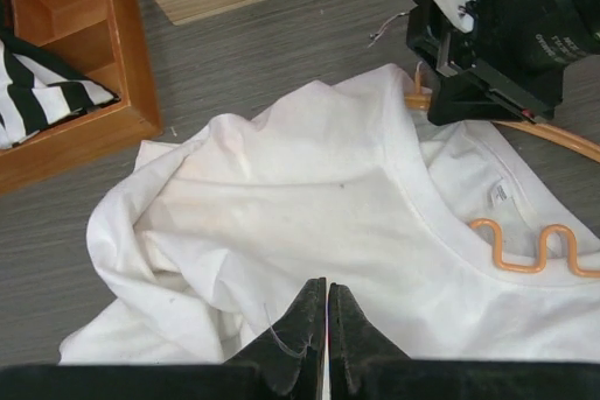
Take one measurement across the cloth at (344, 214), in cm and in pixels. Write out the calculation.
Physical size ≈ 32.5 cm
Opposite edges: (92, 213), (572, 216)
Size in pixels = sqrt((572 - 92)^2 + (216 - 213)^2) = 480 px
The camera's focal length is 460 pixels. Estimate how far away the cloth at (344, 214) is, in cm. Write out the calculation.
Distance from the camera = focal length * physical size / size in pixels = 460 * 32.5 / 480 = 31.1 cm
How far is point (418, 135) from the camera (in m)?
0.338
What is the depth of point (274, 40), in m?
0.390
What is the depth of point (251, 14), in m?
0.400
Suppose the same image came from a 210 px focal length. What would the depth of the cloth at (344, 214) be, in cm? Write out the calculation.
Distance from the camera = focal length * physical size / size in pixels = 210 * 32.5 / 480 = 14.2 cm
